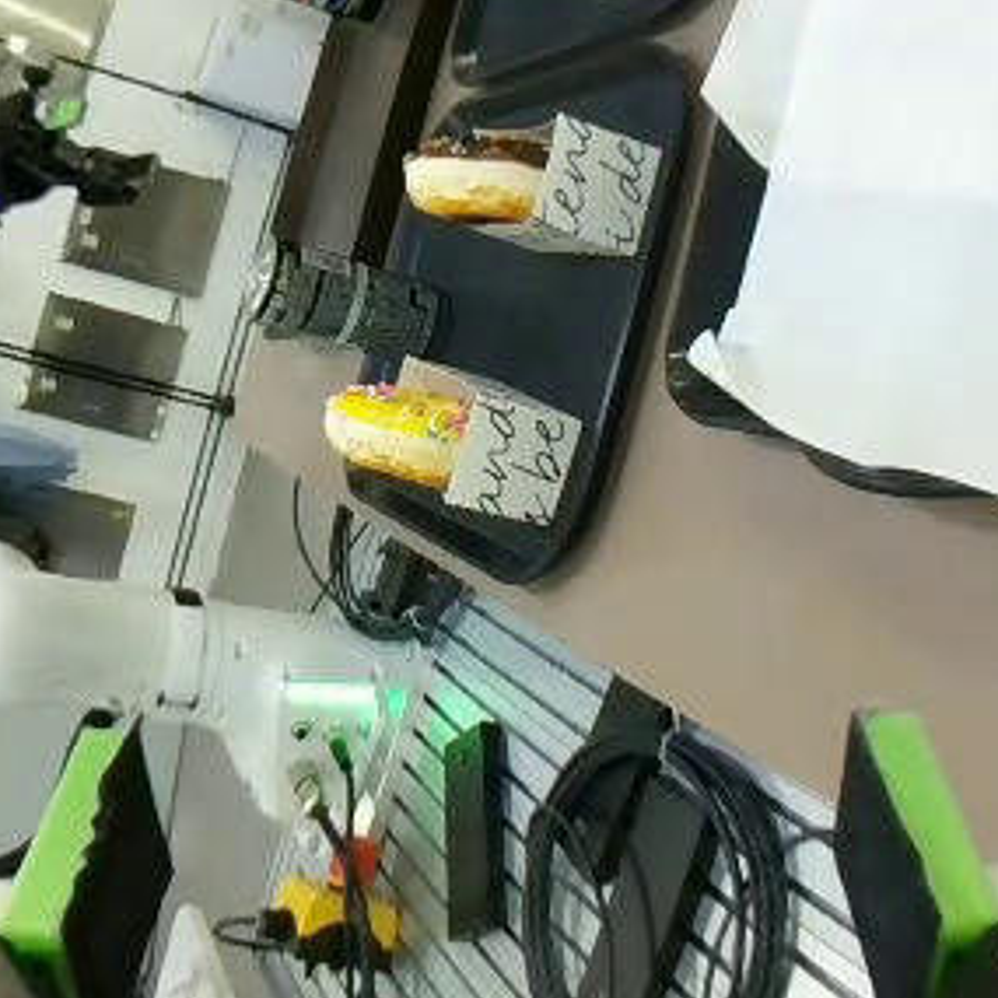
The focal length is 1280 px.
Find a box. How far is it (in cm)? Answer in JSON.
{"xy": [516, 449], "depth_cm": 57.0}
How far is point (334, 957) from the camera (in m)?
0.981
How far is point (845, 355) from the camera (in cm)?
39.2
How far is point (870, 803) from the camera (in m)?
0.119
